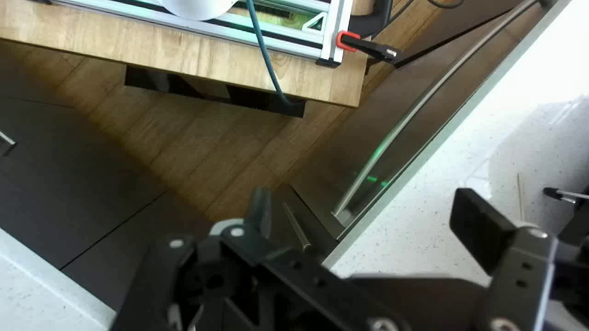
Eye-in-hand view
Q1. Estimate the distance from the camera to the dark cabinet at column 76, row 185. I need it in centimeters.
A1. Approximately 74.2 centimeters

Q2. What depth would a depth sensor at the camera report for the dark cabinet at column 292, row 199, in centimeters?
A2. Approximately 99.2 centimeters

